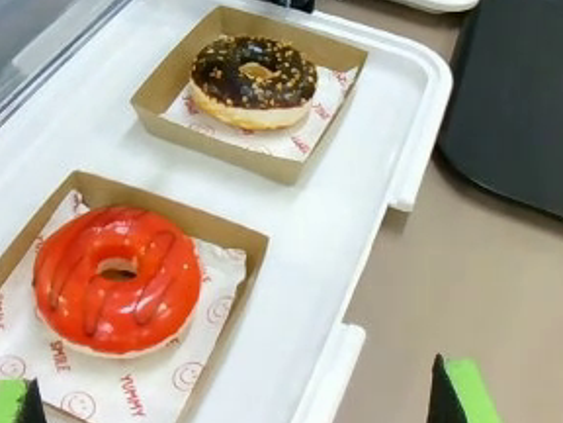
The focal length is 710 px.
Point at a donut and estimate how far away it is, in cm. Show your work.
Pixel: (116, 277)
Edge pixels: (34, 282), (200, 282)
Span in pixels = 200 - 34 = 166 px
Real span ≈ 9.1 cm
Distance from the camera = focal length × real span / span in pixels = 710 × 9.1 / 166 = 38.9 cm
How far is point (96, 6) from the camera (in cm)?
28.4
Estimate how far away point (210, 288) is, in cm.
40.4
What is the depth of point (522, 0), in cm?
65.9
